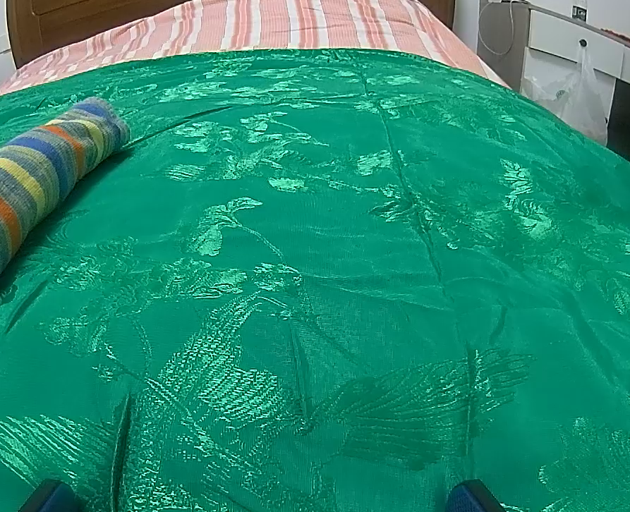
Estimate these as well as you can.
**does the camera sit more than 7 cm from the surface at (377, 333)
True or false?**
true

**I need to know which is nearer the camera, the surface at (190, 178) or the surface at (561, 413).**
the surface at (561, 413)

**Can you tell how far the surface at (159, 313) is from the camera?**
13.8 cm

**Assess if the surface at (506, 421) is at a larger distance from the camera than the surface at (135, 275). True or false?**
false

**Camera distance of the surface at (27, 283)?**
15.4 cm

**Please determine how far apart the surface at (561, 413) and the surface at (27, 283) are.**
20.3 cm

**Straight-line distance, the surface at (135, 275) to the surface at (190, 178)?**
9.7 cm

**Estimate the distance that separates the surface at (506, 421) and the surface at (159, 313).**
11.4 cm

